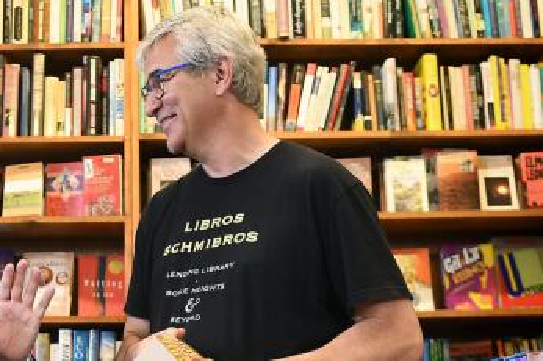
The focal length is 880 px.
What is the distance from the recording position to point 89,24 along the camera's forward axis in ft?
10.2

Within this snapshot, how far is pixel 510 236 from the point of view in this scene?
10.7 feet

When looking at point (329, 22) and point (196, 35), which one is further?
point (329, 22)

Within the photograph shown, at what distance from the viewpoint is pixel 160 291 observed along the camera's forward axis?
1675 mm

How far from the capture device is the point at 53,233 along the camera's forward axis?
2.99 metres

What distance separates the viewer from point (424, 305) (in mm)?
3055

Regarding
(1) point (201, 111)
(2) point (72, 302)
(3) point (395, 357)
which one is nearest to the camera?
(3) point (395, 357)

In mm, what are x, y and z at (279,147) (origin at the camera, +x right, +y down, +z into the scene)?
(13, -62, 1741)

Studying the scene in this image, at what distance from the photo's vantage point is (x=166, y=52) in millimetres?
1800

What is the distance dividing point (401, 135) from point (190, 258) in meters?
1.58

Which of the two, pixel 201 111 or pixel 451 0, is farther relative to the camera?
pixel 451 0

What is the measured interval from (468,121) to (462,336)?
75cm

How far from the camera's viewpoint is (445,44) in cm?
320

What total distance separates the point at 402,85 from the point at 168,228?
1656mm

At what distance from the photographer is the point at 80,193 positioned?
298 cm

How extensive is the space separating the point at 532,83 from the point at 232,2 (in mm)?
1077

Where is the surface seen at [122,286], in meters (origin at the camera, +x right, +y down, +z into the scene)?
(-0.50, 0.36, 2.93)

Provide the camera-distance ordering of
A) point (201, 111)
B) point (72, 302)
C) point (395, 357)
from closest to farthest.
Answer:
point (395, 357), point (201, 111), point (72, 302)

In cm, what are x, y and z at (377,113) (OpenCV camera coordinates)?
(36, -23, 318)

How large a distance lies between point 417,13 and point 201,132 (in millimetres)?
1711

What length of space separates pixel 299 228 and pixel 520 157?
1.81m

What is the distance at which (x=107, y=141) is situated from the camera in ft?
9.64

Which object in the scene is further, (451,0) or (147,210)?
(451,0)
